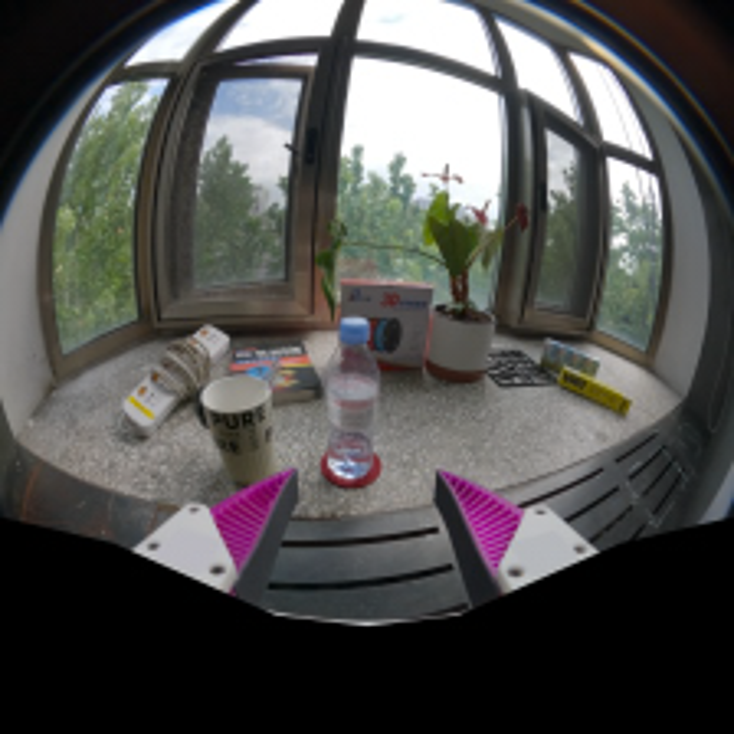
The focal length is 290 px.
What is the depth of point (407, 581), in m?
0.239
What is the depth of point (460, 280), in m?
0.640
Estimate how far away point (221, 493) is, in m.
0.322
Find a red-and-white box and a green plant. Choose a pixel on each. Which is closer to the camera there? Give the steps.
Red-and-white box: at (398, 316), depth: about 64.3 cm
Green plant: at (460, 240), depth: about 53.7 cm
Compare the depths: 53.7 < 64.3
Answer: green plant
